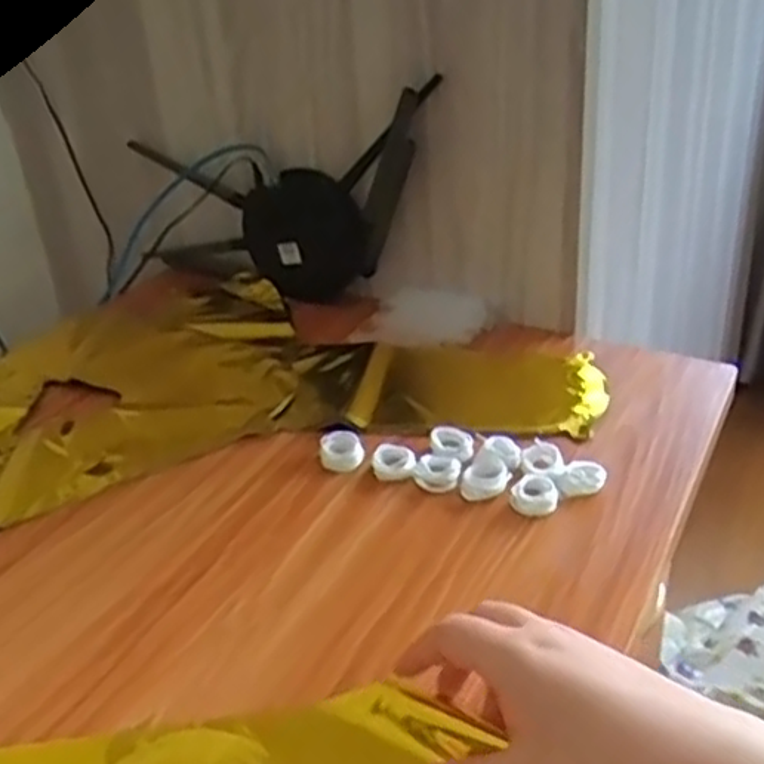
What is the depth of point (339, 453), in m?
0.619
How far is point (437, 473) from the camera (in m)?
0.603
